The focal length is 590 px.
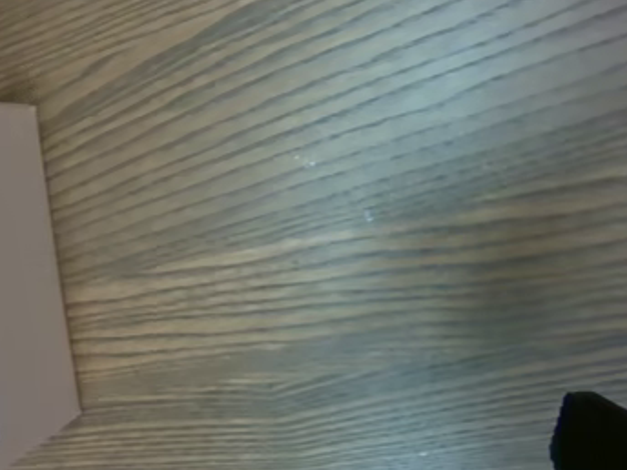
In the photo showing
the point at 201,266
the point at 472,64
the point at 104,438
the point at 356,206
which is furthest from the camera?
the point at 104,438

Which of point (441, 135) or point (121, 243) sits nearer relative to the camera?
point (441, 135)

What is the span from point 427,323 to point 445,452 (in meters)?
0.07

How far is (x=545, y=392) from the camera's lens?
285 mm

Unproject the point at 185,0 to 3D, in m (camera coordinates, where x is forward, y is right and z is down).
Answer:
(0.294, -0.066, -0.120)

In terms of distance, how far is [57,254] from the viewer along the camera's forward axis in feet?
1.10

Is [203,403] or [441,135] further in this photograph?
[203,403]

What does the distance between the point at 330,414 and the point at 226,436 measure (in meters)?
0.06

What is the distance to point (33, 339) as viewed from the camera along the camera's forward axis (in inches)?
12.20

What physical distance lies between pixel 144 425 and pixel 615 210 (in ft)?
0.88

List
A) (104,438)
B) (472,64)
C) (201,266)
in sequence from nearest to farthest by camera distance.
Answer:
1. (472,64)
2. (201,266)
3. (104,438)

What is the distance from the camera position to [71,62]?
0.31 meters

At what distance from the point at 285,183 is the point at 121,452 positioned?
0.623ft

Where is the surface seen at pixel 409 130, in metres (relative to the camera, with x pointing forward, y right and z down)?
(0.279, 0.044, -0.049)

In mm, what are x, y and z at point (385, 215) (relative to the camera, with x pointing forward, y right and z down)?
(288, 34, -9)

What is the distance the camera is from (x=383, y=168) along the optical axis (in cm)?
28.5

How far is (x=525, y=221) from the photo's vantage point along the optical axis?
27.5 centimetres

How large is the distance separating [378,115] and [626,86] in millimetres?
104

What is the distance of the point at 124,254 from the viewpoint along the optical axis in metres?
0.32

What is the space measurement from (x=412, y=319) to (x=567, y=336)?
6.8 centimetres

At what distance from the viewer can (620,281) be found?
0.885 feet

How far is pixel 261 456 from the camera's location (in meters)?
0.32
